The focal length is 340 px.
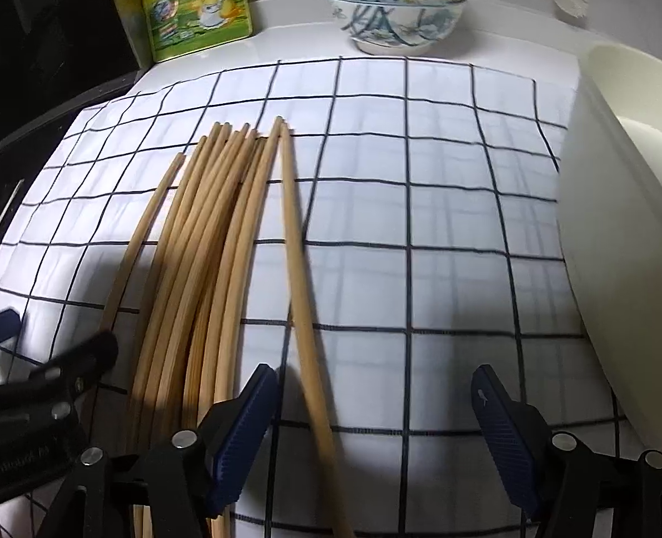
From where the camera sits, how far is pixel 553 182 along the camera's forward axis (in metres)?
0.16

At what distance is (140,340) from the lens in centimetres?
13.6

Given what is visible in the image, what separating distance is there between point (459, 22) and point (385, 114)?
221mm

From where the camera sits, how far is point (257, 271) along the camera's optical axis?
0.485 ft

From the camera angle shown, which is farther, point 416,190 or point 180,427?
point 416,190

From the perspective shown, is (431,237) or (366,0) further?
(366,0)

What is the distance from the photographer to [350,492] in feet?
0.33

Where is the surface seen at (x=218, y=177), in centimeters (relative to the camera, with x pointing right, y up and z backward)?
(-6.0, 4.8, -17.1)

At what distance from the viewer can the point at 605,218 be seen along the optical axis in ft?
0.27

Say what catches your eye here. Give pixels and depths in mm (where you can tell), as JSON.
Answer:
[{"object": "lone chopstick", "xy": [305, 302], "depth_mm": 136}, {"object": "yellow-green seasoning pouch", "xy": [194, 8]}]

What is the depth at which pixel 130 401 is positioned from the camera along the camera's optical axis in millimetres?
120

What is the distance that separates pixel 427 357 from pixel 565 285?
0.08 metres

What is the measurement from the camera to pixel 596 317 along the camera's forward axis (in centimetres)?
9.8

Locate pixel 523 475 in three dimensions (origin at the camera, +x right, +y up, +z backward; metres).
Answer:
(0.045, -0.050, -0.061)

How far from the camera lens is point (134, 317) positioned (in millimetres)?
144

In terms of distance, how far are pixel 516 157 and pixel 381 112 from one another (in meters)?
0.09

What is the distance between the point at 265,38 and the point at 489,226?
31.2 cm

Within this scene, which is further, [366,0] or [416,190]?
[366,0]
